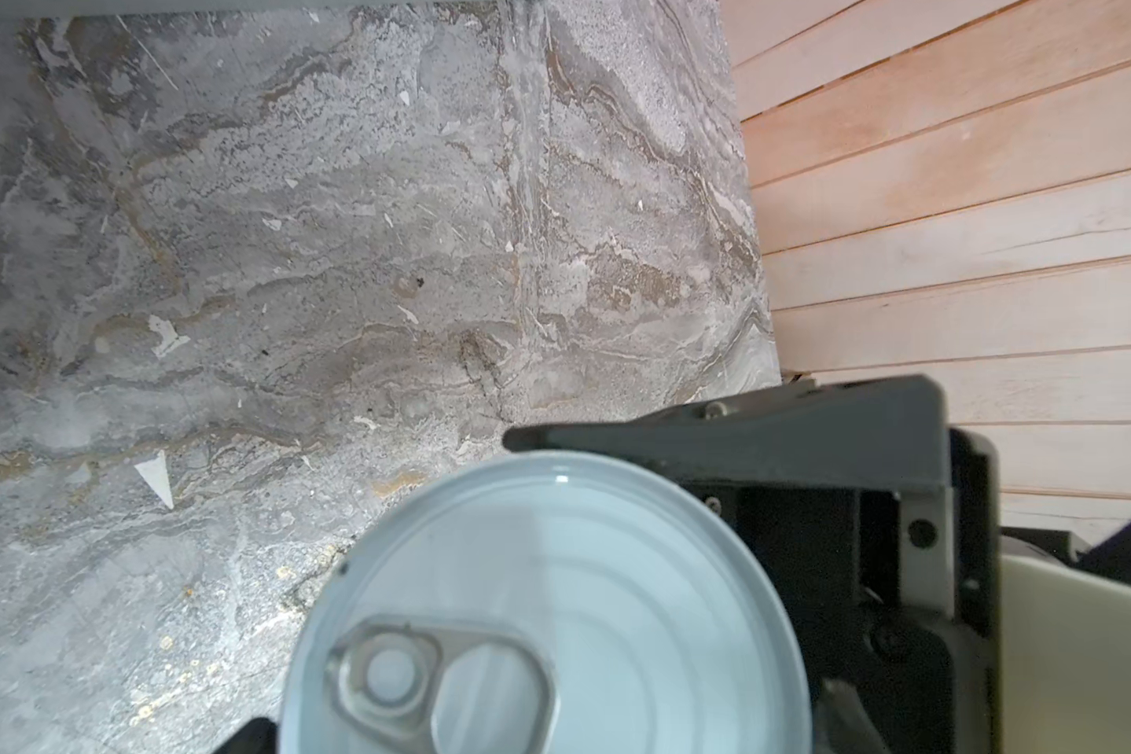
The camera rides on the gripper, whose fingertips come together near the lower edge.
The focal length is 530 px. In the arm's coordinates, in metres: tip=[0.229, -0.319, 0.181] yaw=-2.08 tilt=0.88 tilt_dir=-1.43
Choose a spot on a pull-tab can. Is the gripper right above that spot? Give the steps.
Pull-tab can: at (543, 678)
Going straight down, the gripper lands at: (534, 744)
Gap right in the picture ≈ -0.011 m
Gap up in the picture ≈ 0.018 m
Picture right, in the arm's axes = (cos(yaw), sin(yaw)) = (cos(-2.08), sin(-2.08)) = (-0.487, -0.873)
Picture up, in the arm's axes = (-sin(yaw), cos(yaw)) = (0.873, -0.487)
Move = gap right × picture right + gap up × picture up = -0.011 × (-0.487, -0.873) + 0.018 × (0.873, -0.487) = (0.021, 0.001) m
Target = tip + move = (0.229, -0.319) + (0.021, 0.001) = (0.250, -0.318) m
Length of the move = √(0.021² + 0.001²) = 0.021 m
Lined up (within 0.02 m)? 0.021 ≥ 0.02, so no
